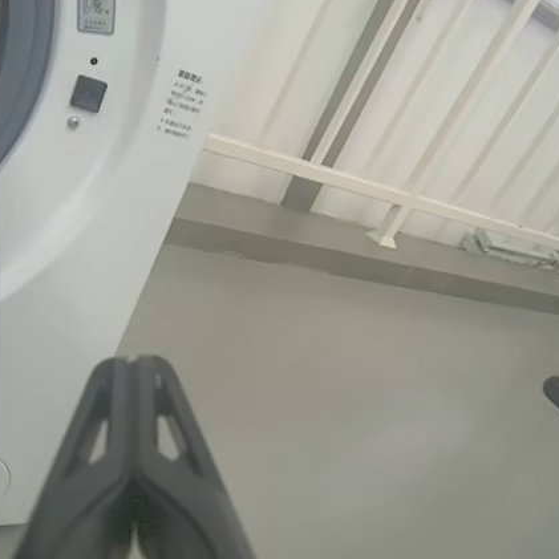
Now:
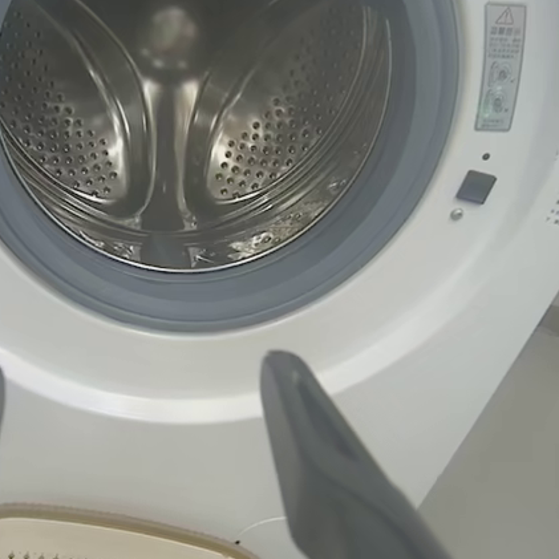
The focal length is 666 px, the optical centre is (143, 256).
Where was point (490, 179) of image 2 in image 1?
[101, 86]
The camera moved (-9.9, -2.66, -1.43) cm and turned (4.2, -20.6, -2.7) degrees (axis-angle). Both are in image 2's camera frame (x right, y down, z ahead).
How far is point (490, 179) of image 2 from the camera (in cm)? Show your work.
In image 1: (101, 86)
Lens distortion: small
Without the rotation = (101, 86) rotated by (-4.2, 20.6, 2.7) degrees = (353, 135)
Parallax in x = 353 - 490 = -137 px
Pixels from centre = 353 - 143 = 210 px
Depth = (focal length * move right - pixels from centre * move ahead) / parallax = (666 * (-9.9) - 210 * (-1.43)) / (-137) = (-6593.4 - (-300.3)) / (-137) = -6293.1 / (-137) = 45.9 cm
